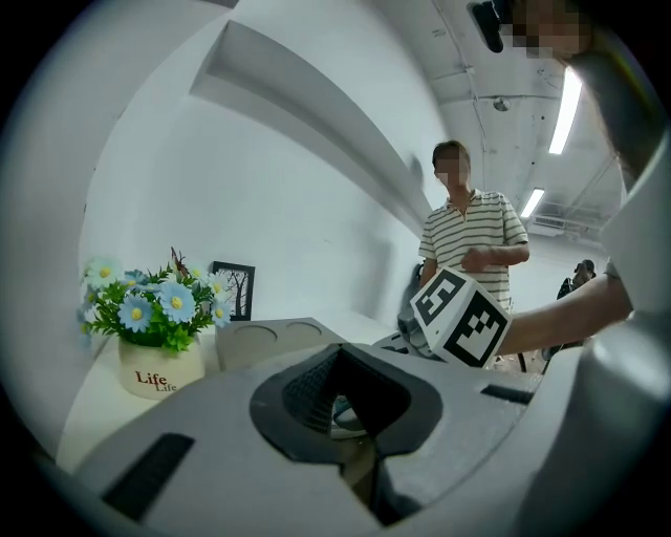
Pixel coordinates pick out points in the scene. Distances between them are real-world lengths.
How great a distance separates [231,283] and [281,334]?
20.8 cm

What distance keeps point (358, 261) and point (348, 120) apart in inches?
23.55

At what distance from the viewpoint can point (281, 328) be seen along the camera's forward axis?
317 millimetres

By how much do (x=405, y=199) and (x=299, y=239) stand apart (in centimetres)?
85.5

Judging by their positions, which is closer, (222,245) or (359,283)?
(222,245)

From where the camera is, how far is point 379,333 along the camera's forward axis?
58.9 cm

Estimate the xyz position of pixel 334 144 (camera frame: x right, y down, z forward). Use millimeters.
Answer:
(-8, -494, 542)

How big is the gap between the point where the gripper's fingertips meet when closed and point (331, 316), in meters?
0.567

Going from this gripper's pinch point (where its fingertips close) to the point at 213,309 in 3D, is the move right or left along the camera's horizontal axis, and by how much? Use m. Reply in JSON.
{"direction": "left", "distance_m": 0.154}

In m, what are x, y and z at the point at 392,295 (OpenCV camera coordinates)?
(0.411, 0.208, 1.122)

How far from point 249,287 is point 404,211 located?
107.0cm

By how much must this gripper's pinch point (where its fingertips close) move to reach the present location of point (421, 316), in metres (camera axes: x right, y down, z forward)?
(0.076, -0.005, 0.032)

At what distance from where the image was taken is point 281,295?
0.503 meters

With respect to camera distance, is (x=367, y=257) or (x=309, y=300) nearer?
(x=309, y=300)

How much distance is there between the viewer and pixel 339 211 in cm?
62.2

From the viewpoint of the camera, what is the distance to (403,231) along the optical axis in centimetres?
108.2

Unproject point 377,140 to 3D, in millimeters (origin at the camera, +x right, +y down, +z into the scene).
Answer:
(166, -514, 528)

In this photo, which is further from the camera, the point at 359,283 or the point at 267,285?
the point at 359,283

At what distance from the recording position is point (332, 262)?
2.111ft

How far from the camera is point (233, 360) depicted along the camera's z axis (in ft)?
0.594

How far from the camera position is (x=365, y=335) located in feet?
1.790

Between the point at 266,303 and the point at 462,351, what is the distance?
0.494 metres

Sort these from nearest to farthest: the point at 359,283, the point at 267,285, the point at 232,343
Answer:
the point at 232,343 < the point at 267,285 < the point at 359,283

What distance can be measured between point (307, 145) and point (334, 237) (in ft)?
1.177

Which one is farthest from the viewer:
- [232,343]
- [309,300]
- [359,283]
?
[359,283]

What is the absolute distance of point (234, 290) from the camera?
38.1 centimetres

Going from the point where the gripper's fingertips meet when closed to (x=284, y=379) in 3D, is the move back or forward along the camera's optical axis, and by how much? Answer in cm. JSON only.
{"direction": "back", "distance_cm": 4.9}
